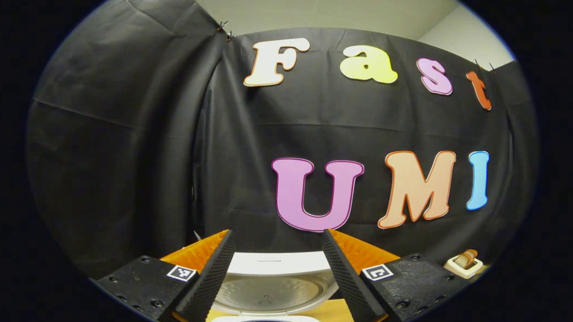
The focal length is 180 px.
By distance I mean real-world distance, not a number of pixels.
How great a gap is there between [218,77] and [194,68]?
128 millimetres

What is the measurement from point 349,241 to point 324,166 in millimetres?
443

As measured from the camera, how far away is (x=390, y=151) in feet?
1.597

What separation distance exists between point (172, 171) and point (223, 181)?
18.6cm

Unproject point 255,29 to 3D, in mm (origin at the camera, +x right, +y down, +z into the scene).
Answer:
(-171, -851, 705)

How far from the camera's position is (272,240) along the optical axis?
0.549 m

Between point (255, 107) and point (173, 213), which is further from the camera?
point (255, 107)

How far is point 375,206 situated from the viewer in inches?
19.28

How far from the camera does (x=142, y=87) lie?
31.1 centimetres

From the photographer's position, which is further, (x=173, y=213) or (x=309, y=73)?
(x=309, y=73)

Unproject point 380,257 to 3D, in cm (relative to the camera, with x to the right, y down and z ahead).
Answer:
(6.2, 7.2, 8.5)

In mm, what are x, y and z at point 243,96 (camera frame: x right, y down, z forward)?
(-176, -300, 650)

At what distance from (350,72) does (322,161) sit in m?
0.399

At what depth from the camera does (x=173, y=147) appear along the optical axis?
1.574 ft

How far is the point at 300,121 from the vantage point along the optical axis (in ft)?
1.918

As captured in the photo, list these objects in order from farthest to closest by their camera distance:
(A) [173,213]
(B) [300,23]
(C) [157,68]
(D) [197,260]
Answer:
(B) [300,23] > (A) [173,213] > (C) [157,68] > (D) [197,260]

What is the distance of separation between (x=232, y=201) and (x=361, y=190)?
43.4 centimetres

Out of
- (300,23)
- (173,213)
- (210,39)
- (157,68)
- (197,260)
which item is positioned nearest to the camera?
(197,260)

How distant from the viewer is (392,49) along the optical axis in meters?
0.494

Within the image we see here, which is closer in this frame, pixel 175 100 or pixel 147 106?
pixel 147 106

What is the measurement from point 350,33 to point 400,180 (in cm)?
74.7

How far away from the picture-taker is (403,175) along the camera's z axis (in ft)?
1.510

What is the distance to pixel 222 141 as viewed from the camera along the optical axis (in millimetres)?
597
